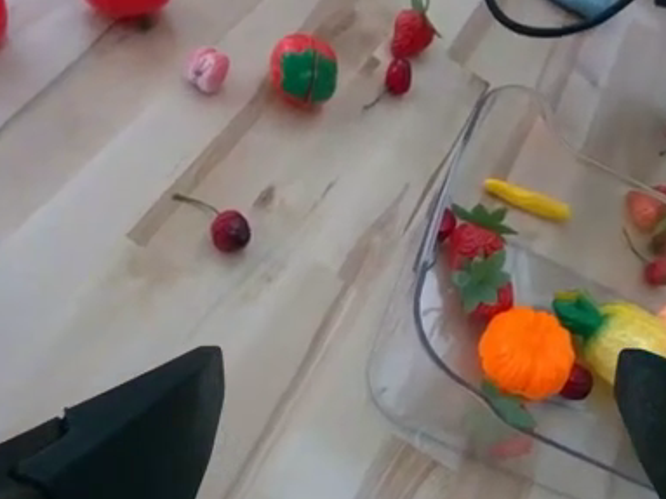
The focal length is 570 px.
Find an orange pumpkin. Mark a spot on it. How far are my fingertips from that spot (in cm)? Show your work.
Where the fingertips would meet: pixel (423, 372), depth ≈ 11.0 cm
Orange pumpkin: pixel (527, 355), depth ≈ 30.1 cm
Forward = object depth - fingertip depth = 30.1 - 11.0 = 19.1 cm
Right of the fingertips ≈ 7.4 cm
Down from the fingertips ≈ 2.5 cm
Straight-line distance = sqrt(forward^2 + right^2 + down^2) = sqrt(19.1^2 + 7.4^2 + 2.5^2) = 20.6 cm
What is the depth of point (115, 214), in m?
0.311
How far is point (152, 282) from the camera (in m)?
0.301
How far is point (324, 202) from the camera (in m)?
0.354
